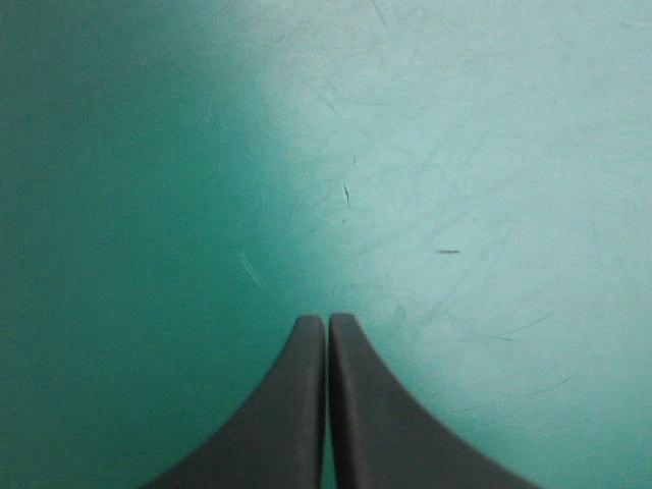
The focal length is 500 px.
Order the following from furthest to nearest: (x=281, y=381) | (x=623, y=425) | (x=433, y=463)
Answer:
(x=623, y=425), (x=281, y=381), (x=433, y=463)

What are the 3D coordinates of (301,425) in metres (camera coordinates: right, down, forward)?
(-0.003, 0.030, 0.073)

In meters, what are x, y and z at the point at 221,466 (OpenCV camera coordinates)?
(-0.012, 0.030, 0.062)

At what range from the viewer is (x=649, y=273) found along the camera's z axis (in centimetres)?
19.5

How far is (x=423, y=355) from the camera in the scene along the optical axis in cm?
19.8

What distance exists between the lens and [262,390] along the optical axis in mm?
84

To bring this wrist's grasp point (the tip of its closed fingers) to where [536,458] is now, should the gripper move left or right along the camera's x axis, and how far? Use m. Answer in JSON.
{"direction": "right", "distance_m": 0.077}

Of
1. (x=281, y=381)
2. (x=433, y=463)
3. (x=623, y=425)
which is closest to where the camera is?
(x=433, y=463)

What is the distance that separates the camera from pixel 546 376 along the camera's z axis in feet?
0.633

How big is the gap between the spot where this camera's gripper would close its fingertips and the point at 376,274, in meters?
0.088

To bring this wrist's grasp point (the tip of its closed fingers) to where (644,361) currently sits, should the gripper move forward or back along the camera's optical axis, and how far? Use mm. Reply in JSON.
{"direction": "forward", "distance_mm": 72}

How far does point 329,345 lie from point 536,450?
0.424 ft

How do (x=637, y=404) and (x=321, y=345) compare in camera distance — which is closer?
(x=321, y=345)

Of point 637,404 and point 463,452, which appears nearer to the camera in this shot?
point 463,452

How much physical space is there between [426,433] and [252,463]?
24 mm

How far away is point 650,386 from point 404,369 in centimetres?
9.0

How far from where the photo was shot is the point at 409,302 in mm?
201

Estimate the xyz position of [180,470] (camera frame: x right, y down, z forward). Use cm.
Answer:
(-1.7, 3.0, 6.2)

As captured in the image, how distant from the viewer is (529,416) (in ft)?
0.620

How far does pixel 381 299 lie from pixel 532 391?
0.065 meters

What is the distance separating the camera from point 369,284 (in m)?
0.205

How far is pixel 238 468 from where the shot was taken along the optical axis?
0.062 metres

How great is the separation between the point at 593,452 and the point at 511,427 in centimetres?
2.9

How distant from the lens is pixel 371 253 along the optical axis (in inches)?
8.14

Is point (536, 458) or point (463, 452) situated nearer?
point (463, 452)

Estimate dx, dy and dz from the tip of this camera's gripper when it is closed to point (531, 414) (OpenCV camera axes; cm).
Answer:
(7.6, 4.1, 6.9)
